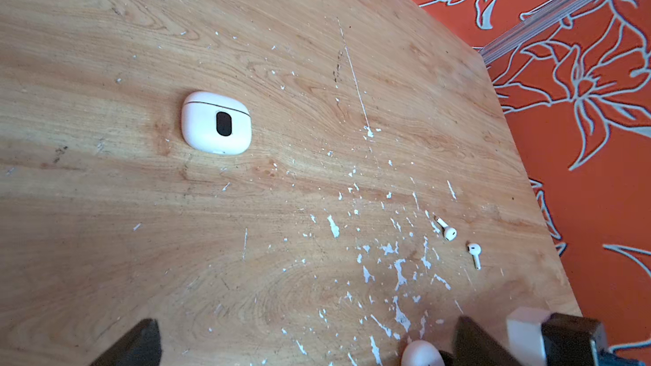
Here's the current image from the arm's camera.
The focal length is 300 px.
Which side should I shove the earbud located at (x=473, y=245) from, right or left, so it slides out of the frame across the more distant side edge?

Right

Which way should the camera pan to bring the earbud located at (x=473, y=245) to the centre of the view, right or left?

Right

